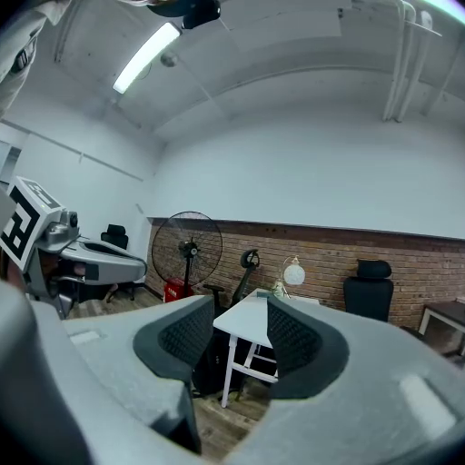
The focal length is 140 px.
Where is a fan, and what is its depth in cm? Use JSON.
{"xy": [186, 247], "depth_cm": 135.4}
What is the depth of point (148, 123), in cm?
194.7
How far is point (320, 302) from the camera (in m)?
1.14
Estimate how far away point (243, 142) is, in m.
1.63
